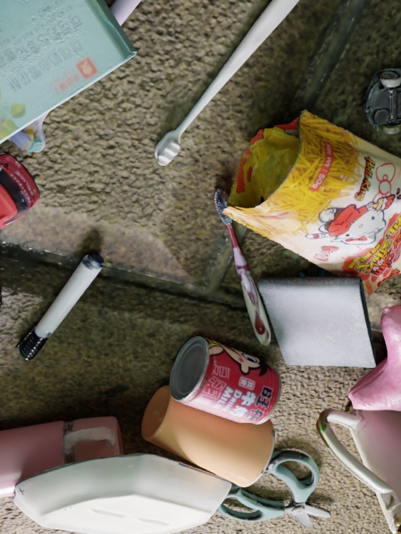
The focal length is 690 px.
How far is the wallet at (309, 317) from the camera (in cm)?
66.6
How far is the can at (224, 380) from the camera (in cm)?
67.9
